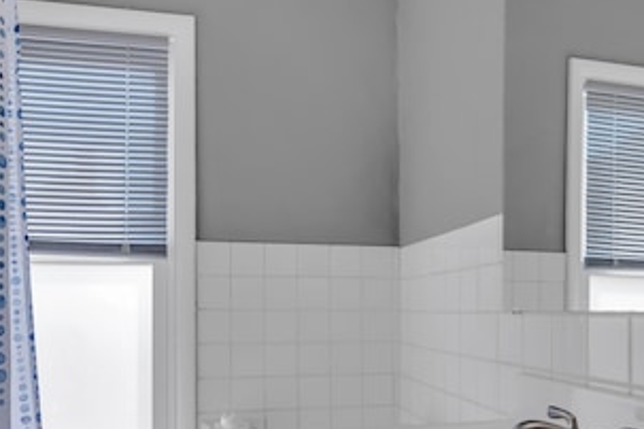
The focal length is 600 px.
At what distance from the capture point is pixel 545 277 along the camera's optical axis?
1.24 meters

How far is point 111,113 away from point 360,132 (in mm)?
879

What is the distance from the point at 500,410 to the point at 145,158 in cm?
148

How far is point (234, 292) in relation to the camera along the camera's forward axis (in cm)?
214

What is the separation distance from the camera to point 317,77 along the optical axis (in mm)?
2318

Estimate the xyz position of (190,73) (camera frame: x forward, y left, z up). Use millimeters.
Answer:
(2227, 455, 473)

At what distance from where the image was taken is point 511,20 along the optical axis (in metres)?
1.42

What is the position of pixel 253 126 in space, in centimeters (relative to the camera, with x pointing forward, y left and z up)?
(224, 24, 30)

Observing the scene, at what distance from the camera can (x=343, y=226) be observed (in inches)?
88.6

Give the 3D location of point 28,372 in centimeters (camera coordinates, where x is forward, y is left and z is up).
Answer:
(100, 49, -27)

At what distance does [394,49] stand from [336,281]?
90 cm

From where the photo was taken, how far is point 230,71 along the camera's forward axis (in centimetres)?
226

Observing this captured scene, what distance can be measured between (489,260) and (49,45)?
165 centimetres

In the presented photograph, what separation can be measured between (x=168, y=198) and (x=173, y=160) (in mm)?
133

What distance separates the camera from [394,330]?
88.0 inches

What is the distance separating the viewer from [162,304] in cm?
213

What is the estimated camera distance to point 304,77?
2307mm

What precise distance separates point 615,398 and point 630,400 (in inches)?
1.4

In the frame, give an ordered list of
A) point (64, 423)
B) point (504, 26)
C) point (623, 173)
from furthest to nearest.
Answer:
point (64, 423) > point (504, 26) > point (623, 173)

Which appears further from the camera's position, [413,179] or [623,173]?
[413,179]

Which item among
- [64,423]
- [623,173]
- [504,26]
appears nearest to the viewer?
[623,173]

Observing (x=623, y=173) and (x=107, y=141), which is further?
(x=107, y=141)

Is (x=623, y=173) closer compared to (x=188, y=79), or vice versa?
(x=623, y=173)
